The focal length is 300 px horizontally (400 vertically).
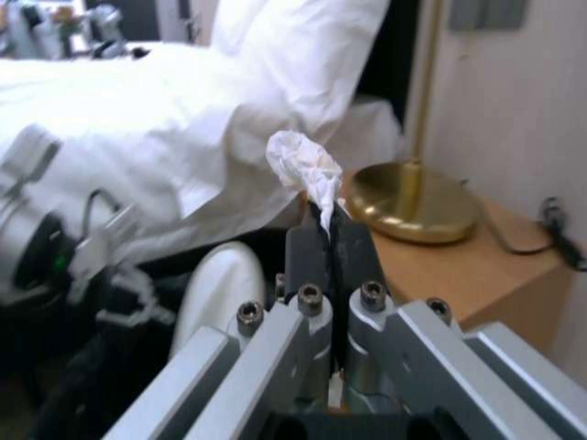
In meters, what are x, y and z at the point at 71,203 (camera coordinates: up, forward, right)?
(0.023, 0.498, -0.377)

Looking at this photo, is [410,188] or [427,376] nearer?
[427,376]

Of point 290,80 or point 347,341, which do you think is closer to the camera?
point 347,341

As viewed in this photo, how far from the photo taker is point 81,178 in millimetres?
497

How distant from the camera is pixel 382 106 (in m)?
0.849

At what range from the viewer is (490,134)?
66.9 cm

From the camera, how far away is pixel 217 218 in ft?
2.024

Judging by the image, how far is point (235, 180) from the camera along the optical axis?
1.910ft

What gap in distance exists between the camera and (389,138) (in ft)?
2.800

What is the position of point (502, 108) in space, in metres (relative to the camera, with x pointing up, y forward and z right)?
(0.183, 0.639, 0.443)

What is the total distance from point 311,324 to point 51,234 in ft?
1.211

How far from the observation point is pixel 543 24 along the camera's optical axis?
55.5 centimetres

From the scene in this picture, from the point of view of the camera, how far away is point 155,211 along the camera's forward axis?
0.550 m

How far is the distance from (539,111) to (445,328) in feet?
2.262

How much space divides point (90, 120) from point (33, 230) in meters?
0.250

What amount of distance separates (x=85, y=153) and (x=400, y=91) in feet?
2.500

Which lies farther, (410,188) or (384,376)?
(410,188)

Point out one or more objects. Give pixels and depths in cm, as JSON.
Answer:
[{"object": "crumpled white tissue", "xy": [306, 168], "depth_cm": 13.7}]
